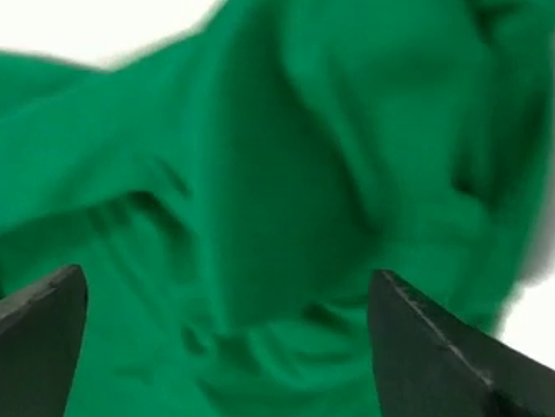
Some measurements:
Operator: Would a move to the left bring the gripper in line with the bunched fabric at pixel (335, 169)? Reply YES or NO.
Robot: NO
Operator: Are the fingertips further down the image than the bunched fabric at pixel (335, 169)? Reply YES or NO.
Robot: YES
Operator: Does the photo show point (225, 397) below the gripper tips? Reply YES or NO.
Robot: YES
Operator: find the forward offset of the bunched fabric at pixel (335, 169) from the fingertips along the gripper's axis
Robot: about 5.5 centimetres
